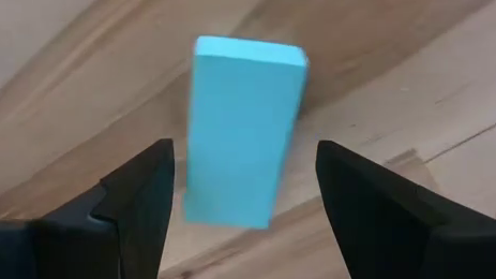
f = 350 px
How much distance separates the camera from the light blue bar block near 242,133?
Approximately 10.0 cm
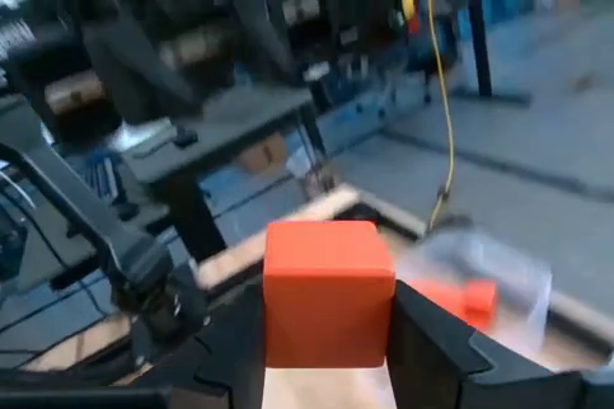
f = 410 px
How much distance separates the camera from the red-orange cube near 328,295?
Approximately 9.4 cm
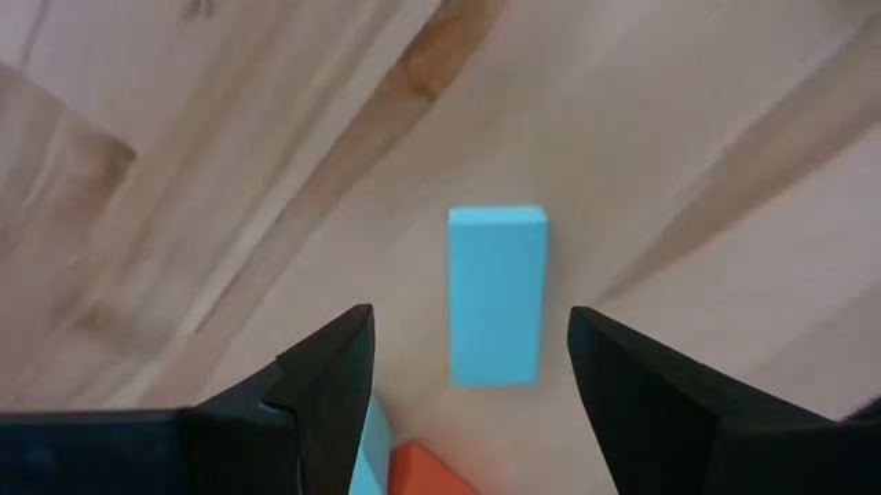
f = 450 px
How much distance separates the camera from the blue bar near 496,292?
Approximately 14.4 cm
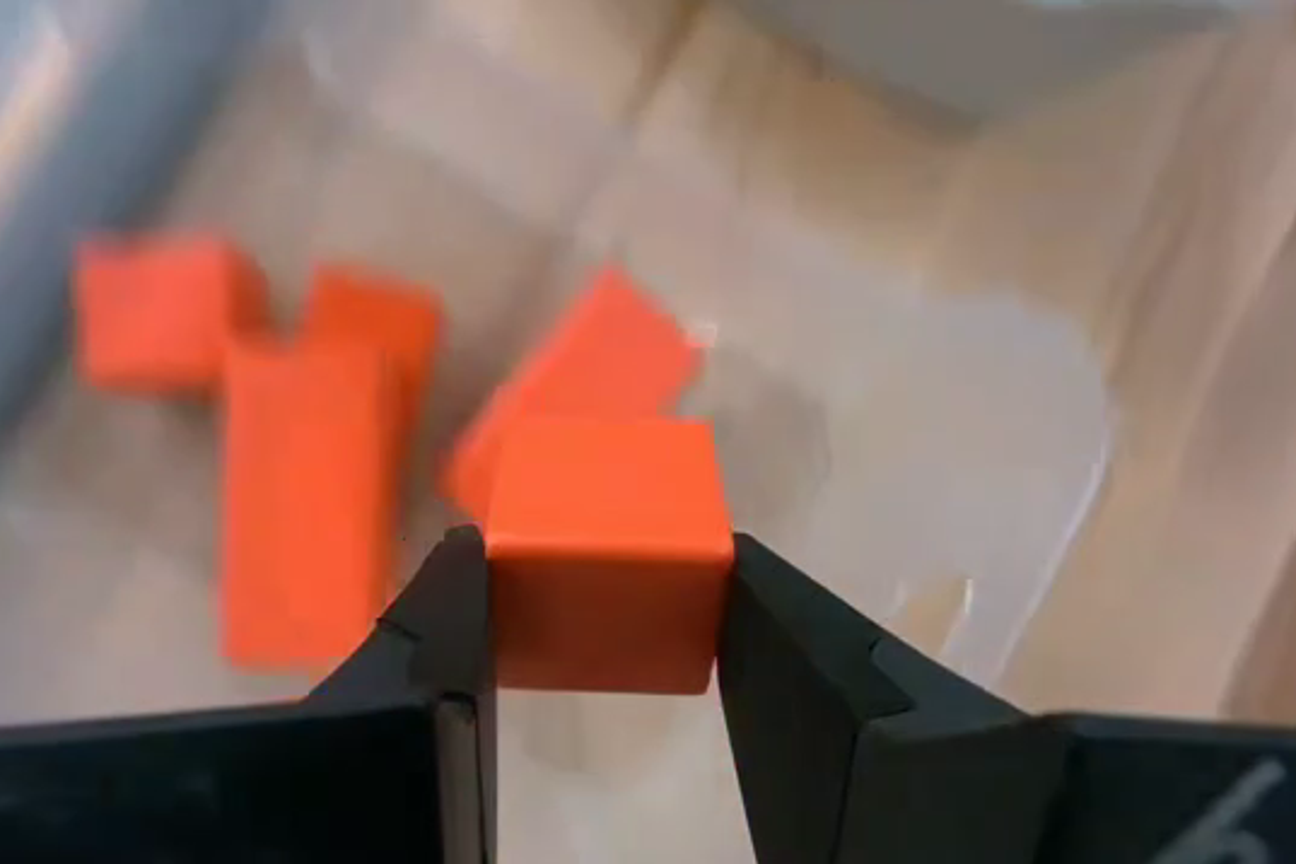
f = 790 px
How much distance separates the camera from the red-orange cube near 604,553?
Approximately 9.3 cm
